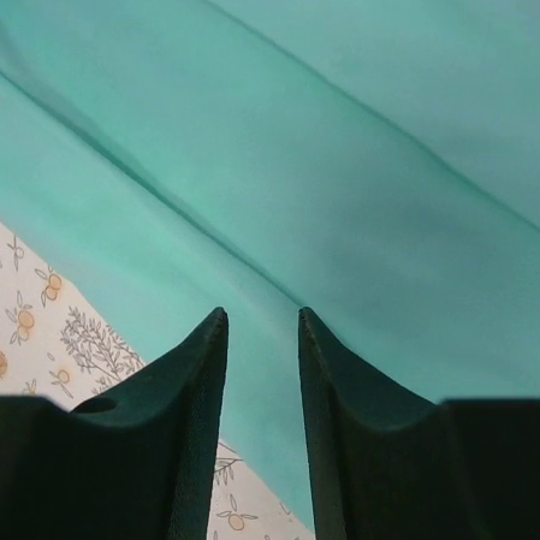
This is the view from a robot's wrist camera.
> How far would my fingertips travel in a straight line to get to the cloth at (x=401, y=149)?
0.097 metres.
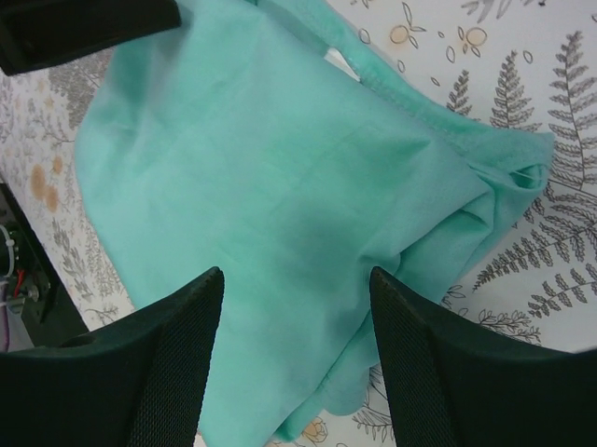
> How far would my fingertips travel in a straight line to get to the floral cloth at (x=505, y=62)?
0.119 metres.
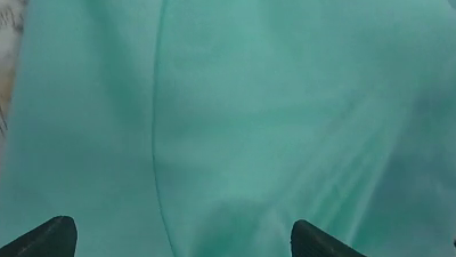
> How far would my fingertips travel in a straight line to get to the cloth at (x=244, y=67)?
0.076 metres.
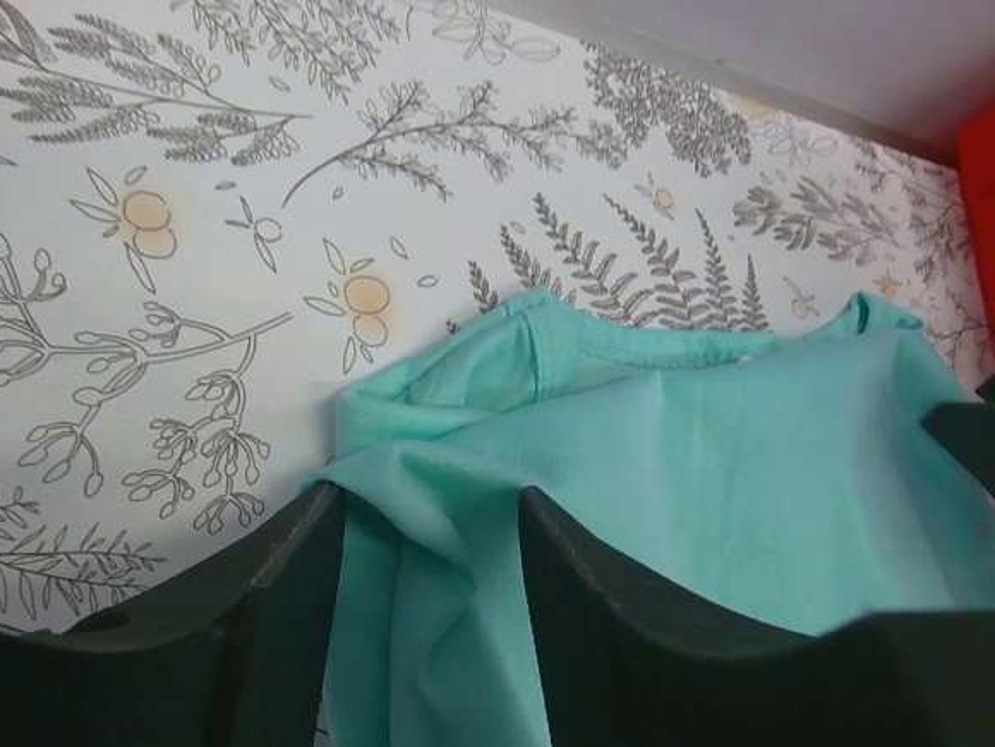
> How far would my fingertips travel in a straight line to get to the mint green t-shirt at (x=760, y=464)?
0.119 metres.
